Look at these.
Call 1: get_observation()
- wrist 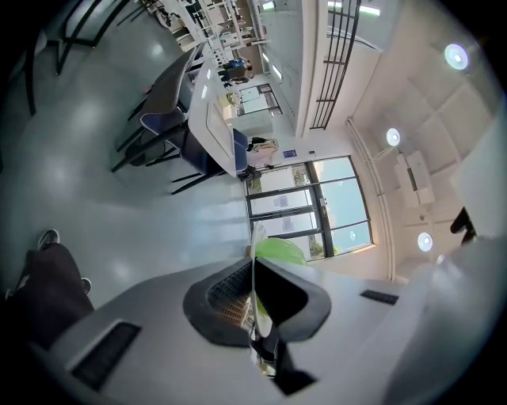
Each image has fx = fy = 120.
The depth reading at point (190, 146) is 3.0 feet.
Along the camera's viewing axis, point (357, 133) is 11.0 feet out.
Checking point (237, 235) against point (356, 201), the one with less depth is point (237, 235).
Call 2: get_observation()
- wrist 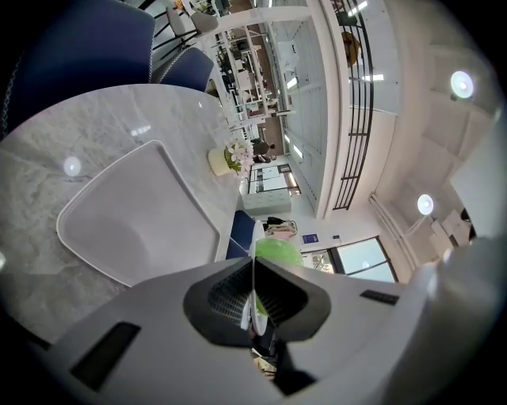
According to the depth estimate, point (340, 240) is 10.3 feet from the camera.
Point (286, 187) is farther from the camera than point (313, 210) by 2.5 feet.
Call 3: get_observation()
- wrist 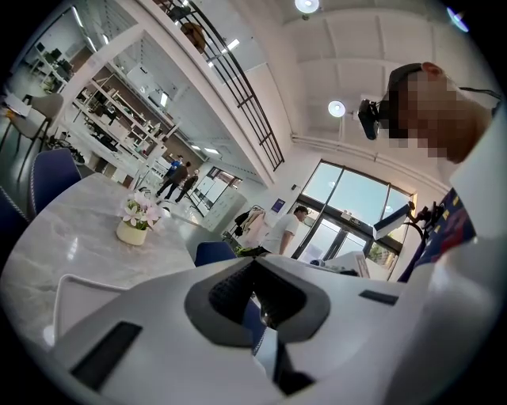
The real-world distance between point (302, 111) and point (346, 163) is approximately 8.3 feet.
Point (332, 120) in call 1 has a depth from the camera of 11.9 feet.
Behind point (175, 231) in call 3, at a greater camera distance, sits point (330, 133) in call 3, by 10.3 feet.
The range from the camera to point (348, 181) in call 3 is 11.1 feet.
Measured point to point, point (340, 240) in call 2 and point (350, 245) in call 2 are 1.6 feet apart.
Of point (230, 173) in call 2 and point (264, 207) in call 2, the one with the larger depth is point (264, 207) in call 2.
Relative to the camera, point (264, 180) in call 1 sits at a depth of 14.3 feet.
